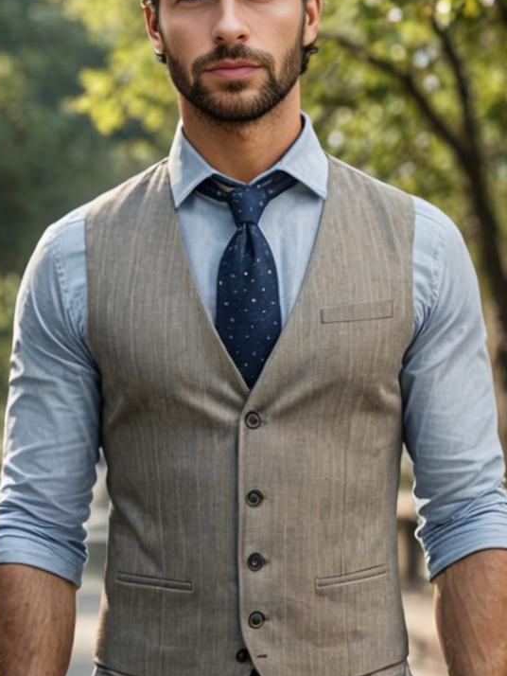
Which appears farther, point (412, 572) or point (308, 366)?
point (412, 572)

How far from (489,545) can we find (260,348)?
427 mm

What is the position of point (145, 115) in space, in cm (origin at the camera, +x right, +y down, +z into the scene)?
(-95, -195, 1737)

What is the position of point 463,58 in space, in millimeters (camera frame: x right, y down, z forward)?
(1865, -2477, 17521)

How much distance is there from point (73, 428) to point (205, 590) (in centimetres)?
32

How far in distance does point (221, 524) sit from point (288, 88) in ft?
2.13

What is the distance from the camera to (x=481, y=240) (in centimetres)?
1640

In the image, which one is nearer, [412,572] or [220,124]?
[220,124]

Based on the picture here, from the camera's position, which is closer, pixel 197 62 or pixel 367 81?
pixel 197 62

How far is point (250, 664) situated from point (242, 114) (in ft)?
2.58

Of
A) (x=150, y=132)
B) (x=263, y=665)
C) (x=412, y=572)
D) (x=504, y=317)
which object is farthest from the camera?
(x=150, y=132)

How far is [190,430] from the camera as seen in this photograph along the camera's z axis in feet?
9.06

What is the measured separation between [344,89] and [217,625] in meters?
14.2

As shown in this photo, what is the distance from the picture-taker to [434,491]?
286cm

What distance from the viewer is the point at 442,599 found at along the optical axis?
2813mm

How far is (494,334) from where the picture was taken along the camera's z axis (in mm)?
20756

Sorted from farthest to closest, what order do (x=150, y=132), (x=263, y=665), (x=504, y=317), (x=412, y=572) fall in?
(x=150, y=132) → (x=412, y=572) → (x=504, y=317) → (x=263, y=665)

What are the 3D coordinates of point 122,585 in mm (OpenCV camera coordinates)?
(-185, 350, 2792)

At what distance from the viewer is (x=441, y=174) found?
18.1 metres

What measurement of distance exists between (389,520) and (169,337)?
410 mm

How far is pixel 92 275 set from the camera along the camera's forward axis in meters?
2.87

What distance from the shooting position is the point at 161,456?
2.77 metres

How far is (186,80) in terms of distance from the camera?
2868 mm
